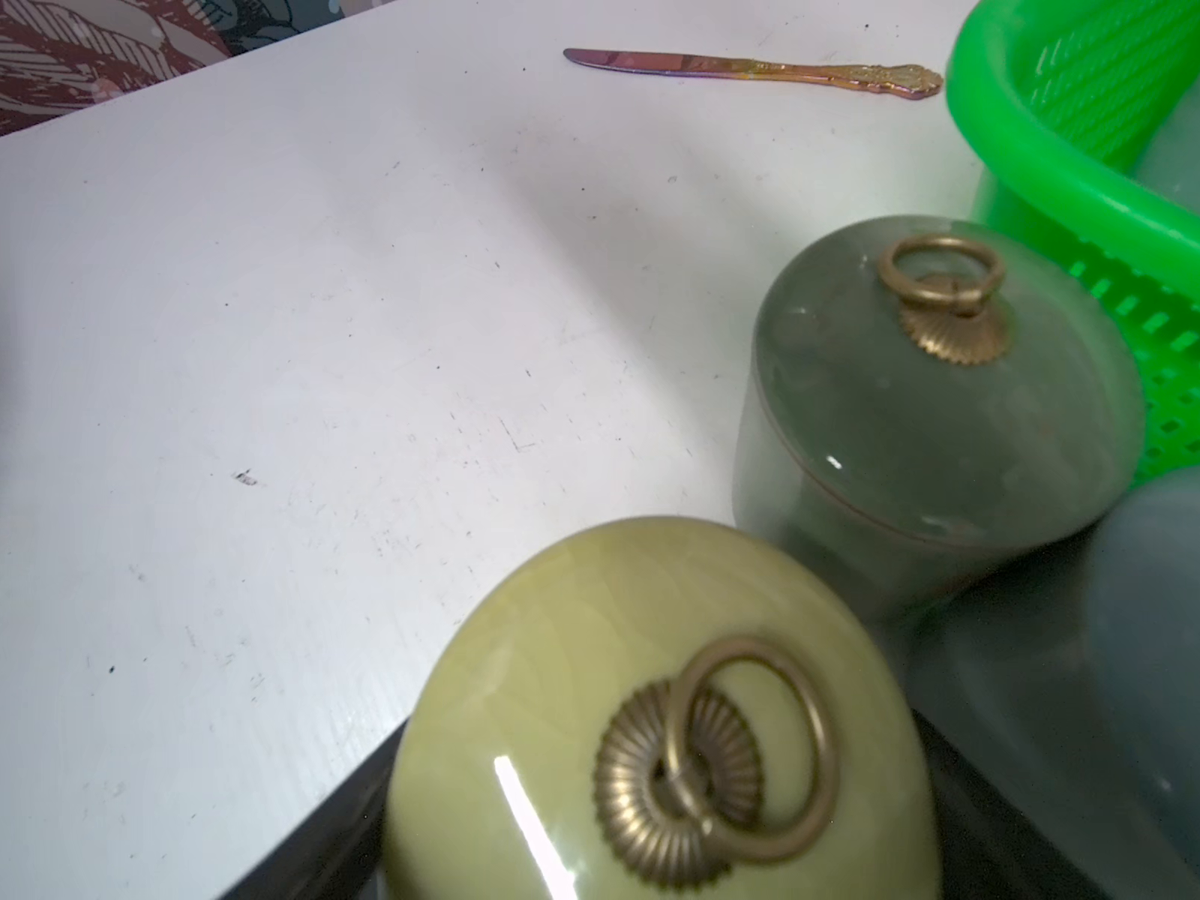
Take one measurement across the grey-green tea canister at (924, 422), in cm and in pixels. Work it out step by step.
Real span ≈ 7.7 cm
Endpoints: (830, 234), (997, 565)
Apparent span = √((997 - 830)² + (565 - 234)²) = 371 px
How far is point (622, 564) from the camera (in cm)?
8.3
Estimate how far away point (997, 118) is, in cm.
12.5
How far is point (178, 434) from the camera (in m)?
0.207
